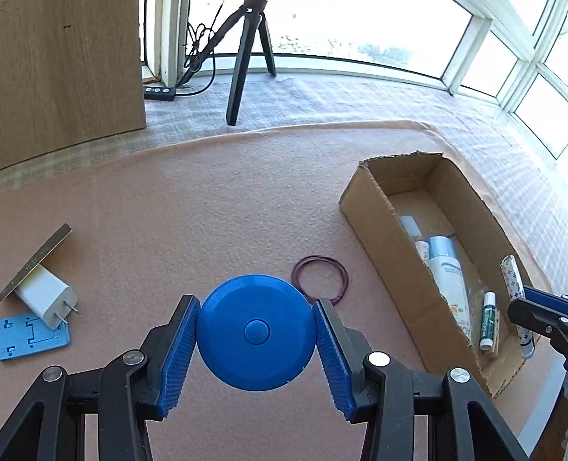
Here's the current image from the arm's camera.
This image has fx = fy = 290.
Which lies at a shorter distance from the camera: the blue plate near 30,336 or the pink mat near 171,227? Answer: the blue plate
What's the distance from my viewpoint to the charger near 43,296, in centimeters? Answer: 15.0 cm
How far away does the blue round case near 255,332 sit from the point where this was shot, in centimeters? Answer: 10.2 cm
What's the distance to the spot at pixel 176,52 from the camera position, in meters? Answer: 0.334 m
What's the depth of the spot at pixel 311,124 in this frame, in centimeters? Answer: 38.6 cm
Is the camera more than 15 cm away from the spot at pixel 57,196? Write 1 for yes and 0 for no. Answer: 1
